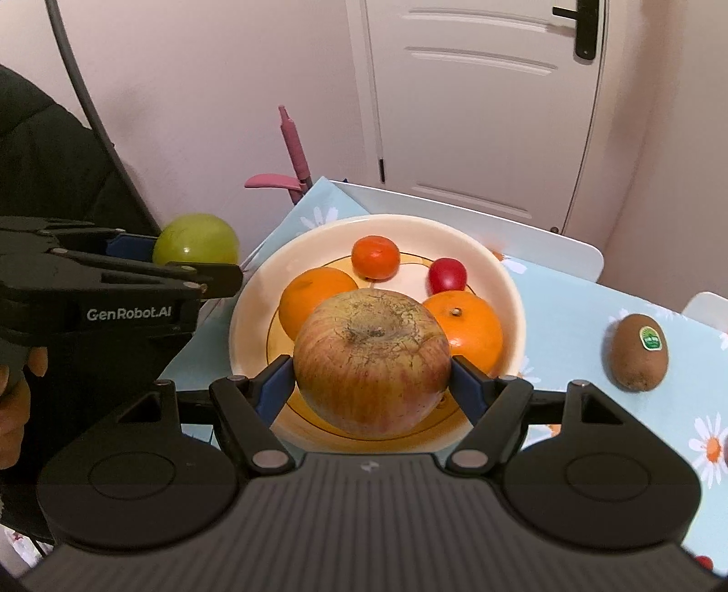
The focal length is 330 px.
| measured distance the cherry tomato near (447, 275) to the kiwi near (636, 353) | 15.5 centimeters |
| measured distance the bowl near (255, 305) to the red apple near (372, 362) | 16.0 centimeters |
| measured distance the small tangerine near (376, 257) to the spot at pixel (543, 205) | 111.0 centimeters |
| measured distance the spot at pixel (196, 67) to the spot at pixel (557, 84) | 98.6 centimeters |
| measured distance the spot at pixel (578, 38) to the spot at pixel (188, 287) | 109.2 centimeters |
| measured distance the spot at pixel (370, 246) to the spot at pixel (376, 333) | 14.9 centimeters |
